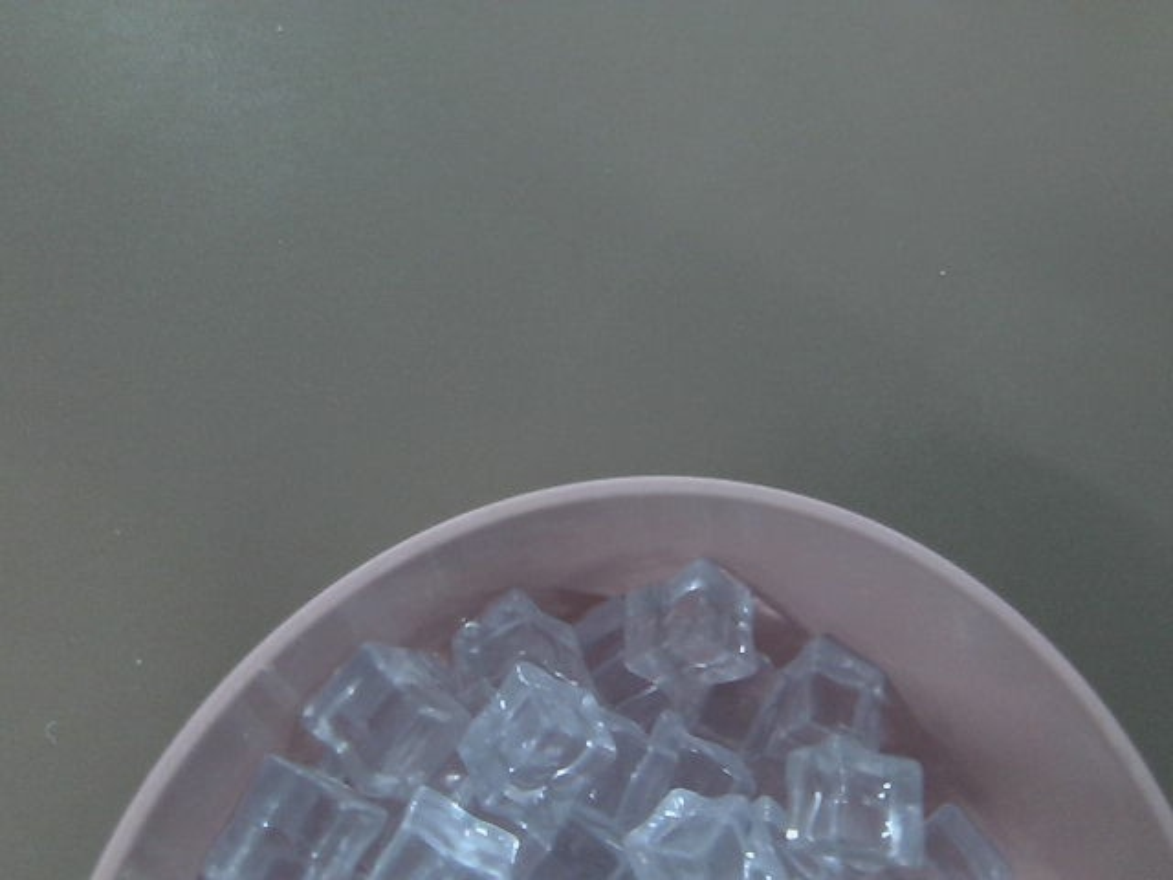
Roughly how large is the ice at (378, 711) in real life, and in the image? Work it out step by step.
Actual span ≈ 2.9 cm
Opposite edges: (338, 673), (439, 769)
Span in the image = √((439 − 338)² + (769 − 673)²) = 139 px
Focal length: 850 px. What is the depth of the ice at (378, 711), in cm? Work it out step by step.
Depth = focal length × actual span ÷ span in the image = 850 × 2.9 ÷ 139 = 17.7 cm
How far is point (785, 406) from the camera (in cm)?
27.4
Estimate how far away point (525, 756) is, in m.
0.18
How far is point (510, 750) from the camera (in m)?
0.18
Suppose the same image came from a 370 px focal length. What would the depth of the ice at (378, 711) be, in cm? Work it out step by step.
Depth = focal length × actual span ÷ span in the image = 370 × 2.9 ÷ 139 = 7.7 cm
